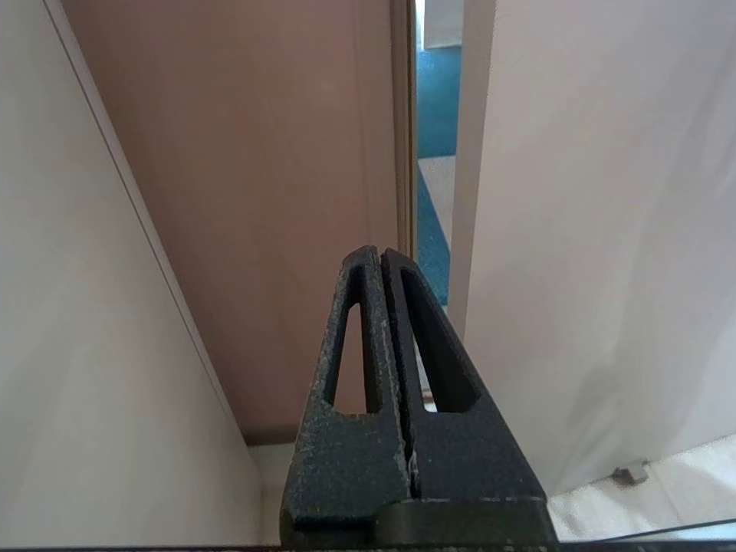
> depth from camera for the surface at [500, 27]
33.1 cm.
> Give the depth of the surface at [589, 110] relative to the camera.
39.1 cm.
> Does the surface at [648, 99] sit beyond the 60 cm mark from the camera? Yes or no?
No.
